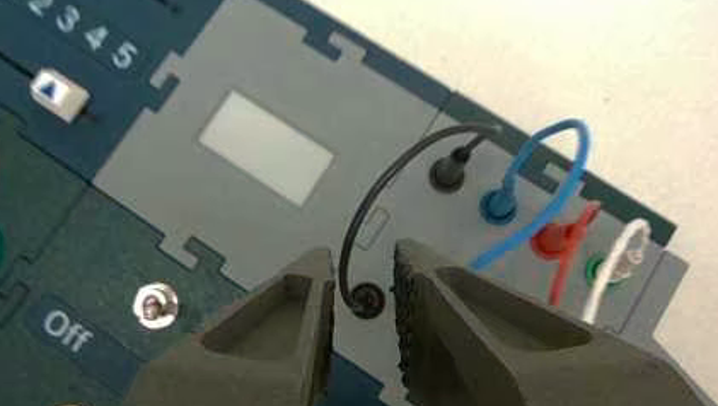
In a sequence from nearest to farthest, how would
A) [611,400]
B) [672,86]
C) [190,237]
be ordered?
[611,400]
[190,237]
[672,86]

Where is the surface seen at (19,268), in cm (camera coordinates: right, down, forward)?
(-13.0, 2.5, 27.3)

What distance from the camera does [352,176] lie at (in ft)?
0.920

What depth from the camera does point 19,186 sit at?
0.277 meters

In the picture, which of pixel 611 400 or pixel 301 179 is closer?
pixel 611 400

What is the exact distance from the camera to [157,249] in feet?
0.901

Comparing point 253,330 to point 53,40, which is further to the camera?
point 53,40

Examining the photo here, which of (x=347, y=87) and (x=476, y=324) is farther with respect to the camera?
(x=347, y=87)

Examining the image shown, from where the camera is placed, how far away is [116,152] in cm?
28.0

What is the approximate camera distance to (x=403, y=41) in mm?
372

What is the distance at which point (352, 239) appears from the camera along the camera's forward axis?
274 mm

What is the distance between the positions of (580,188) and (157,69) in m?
0.172

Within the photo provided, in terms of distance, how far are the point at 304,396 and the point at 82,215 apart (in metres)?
0.219

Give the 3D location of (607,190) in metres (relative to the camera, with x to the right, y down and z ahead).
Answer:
(0.094, -0.005, 0.281)

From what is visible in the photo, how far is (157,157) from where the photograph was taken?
280 mm

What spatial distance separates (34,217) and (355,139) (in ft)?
0.419

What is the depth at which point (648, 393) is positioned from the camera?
0.081 meters

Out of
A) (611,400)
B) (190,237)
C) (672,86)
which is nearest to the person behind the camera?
(611,400)

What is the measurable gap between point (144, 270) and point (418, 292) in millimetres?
176

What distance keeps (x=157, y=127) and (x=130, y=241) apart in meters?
0.046

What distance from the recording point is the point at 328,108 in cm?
28.4

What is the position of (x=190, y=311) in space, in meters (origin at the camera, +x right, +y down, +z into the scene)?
(-0.063, 0.040, 0.271)

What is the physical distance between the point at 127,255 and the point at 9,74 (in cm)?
9.0
